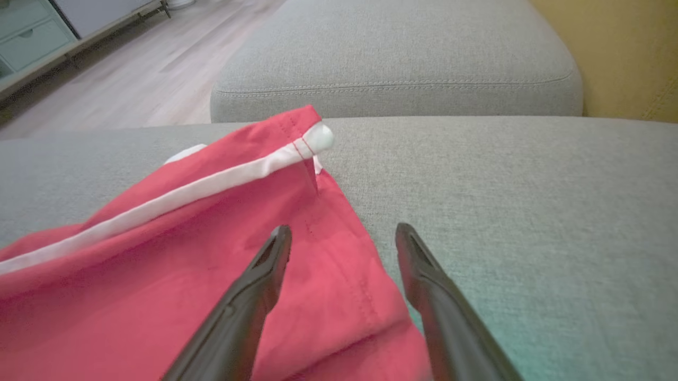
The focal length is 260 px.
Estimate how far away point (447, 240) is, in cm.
13.4
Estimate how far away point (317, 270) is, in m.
0.124
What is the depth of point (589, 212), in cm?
13.6
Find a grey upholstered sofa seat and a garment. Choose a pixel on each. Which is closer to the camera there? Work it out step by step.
Grey upholstered sofa seat: pixel (356, 57), depth ≈ 36.0 cm
Garment: pixel (116, 281), depth ≈ 12.0 cm
Compare the depths: 12.0 < 36.0
Closer: garment
